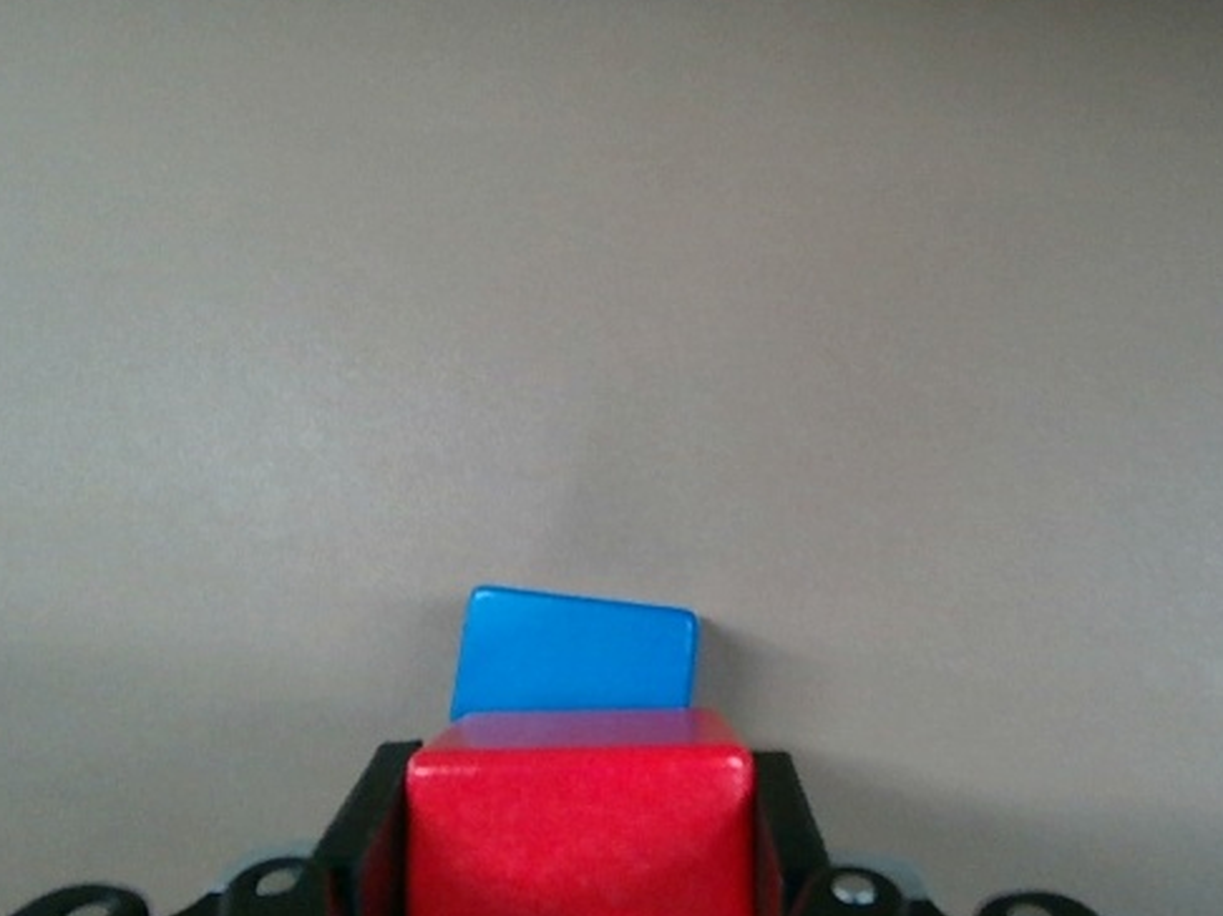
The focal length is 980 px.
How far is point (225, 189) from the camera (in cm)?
28.4
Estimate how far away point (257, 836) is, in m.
0.249
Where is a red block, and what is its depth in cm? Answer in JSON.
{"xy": [577, 841], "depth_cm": 14.2}
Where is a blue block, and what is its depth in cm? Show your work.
Position in the image: (537, 647)
Edge pixels: (461, 653), (695, 653)
Size in pixels = 695 - 461 = 234 px
True size ≈ 4.8 cm
Distance from the camera = focal length × true size / size in pixels = 980 × 4.8 / 234 = 20.1 cm
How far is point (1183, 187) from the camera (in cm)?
26.2
